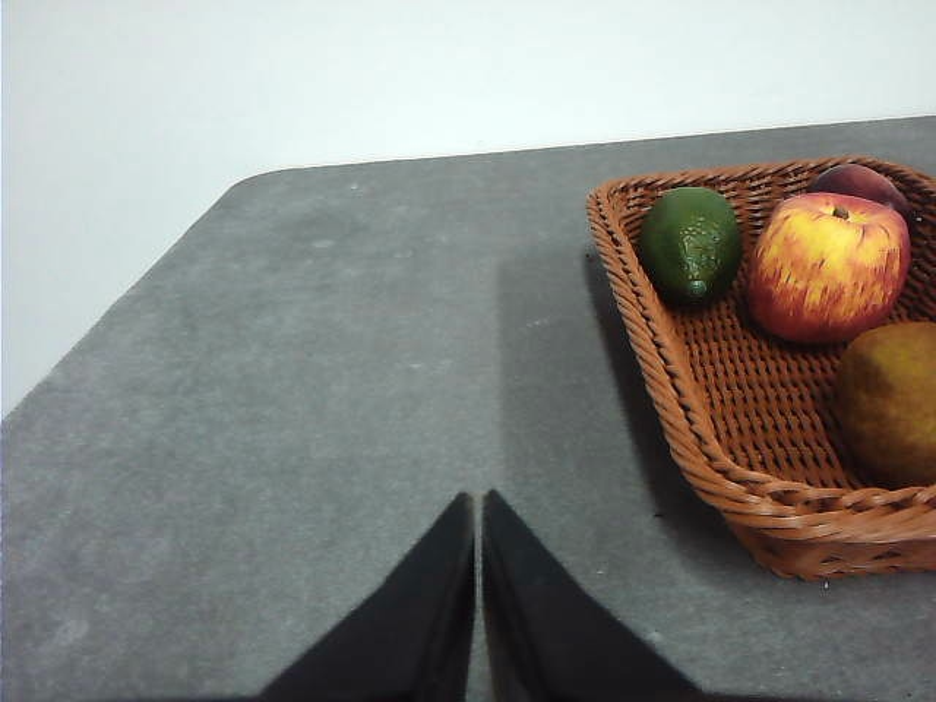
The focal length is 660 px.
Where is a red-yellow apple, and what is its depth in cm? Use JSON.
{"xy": [828, 265], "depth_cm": 30.2}
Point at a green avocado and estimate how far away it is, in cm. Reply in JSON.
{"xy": [691, 242], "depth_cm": 35.4}
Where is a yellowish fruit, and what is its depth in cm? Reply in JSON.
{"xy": [889, 404], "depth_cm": 24.1}
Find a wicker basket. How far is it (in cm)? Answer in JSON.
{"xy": [717, 468], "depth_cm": 20.5}
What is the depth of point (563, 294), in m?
0.43
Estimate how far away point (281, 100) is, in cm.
67.4
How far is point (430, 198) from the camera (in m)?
0.61
